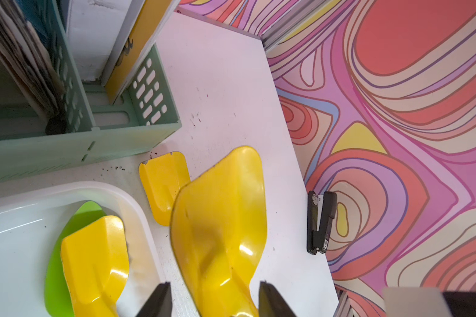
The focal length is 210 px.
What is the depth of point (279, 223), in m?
0.452
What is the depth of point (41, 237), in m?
0.192
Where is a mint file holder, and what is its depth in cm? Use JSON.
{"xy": [47, 151], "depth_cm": 15.4}
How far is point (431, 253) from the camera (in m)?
0.453
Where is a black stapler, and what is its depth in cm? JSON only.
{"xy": [320, 221], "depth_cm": 51.6}
